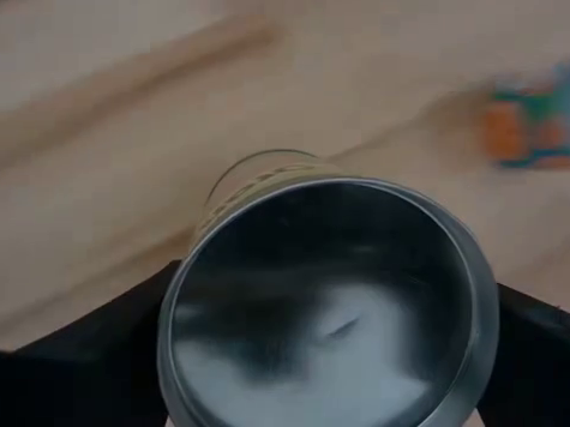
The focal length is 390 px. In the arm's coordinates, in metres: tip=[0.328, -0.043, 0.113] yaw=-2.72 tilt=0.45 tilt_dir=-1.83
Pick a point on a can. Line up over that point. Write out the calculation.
Can: pixel (328, 317)
Going straight down, the gripper lands at: (322, 282)
Gap right in the picture ≈ -0.005 m
Gap up in the picture ≈ -0.006 m
Picture right, in the arm's axes = (cos(yaw), sin(yaw)) = (cos(-2.72), sin(-2.72)) = (-0.912, -0.409)
Picture up, in the arm's axes = (-sin(yaw), cos(yaw)) = (0.409, -0.912)
Move = gap right × picture right + gap up × picture up = -0.005 × (-0.912, -0.409) + (-0.006) × (0.409, -0.912) = (0.002, 0.008) m
New position = tip + move = (0.328, -0.043) + (0.002, 0.008) = (0.330, -0.035) m
Length of the move = √(0.002² + 0.008²) = 0.008 m
Lined up to begin with (within 0.02 m)? 0.008 < 0.02, so yes
